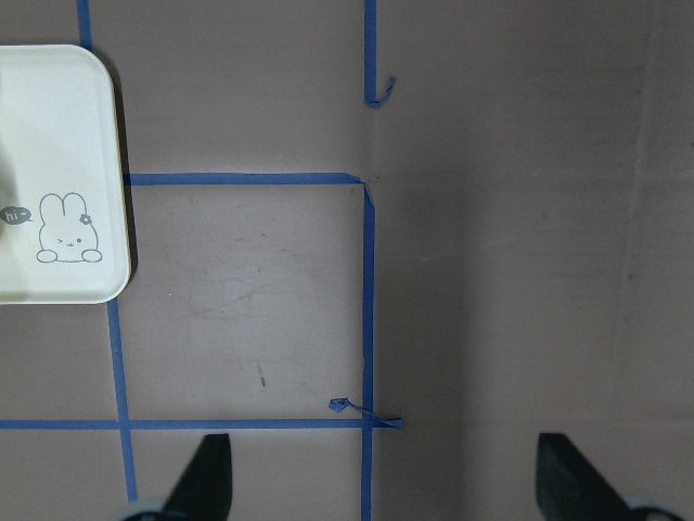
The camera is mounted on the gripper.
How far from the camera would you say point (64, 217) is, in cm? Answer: 45.2
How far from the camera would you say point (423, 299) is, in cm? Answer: 47.2
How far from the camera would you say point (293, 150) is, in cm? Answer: 44.3
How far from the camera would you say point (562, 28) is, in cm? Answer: 42.3
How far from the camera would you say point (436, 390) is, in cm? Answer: 49.2
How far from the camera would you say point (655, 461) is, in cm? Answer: 51.2
